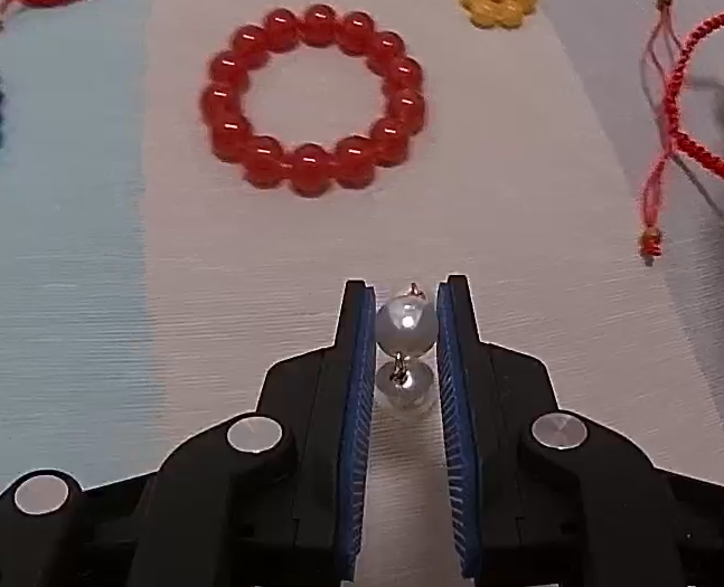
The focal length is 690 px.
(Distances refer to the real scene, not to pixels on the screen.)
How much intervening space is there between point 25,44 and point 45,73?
0.019 m

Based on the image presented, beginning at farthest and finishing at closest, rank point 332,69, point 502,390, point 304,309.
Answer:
point 332,69
point 304,309
point 502,390

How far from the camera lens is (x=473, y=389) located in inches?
3.51

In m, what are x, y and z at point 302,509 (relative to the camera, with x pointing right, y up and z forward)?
(-0.007, -0.024, 0.074)

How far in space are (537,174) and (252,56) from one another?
10.0 cm

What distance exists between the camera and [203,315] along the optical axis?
18.1 cm

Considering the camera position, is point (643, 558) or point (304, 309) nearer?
point (643, 558)

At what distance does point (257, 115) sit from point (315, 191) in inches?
1.33

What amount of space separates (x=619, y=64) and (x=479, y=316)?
0.115 metres

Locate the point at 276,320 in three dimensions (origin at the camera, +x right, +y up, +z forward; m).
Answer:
(-0.022, -0.007, 0.182)

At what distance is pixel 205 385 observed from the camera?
0.174 meters

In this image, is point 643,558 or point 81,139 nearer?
point 643,558

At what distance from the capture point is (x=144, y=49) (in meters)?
0.218

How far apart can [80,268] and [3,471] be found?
6.1 cm

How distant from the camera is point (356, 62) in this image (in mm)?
221

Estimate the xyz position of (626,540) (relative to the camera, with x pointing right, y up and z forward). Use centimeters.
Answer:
(2.5, -2.6, 6.2)

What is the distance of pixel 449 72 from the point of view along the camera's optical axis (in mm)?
222

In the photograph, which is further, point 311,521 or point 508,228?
point 508,228

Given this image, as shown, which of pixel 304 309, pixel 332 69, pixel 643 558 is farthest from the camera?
pixel 332 69

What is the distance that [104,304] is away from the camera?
0.180 metres

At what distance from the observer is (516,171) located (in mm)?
205

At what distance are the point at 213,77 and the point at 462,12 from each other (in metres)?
0.095

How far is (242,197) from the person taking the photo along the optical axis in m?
0.196
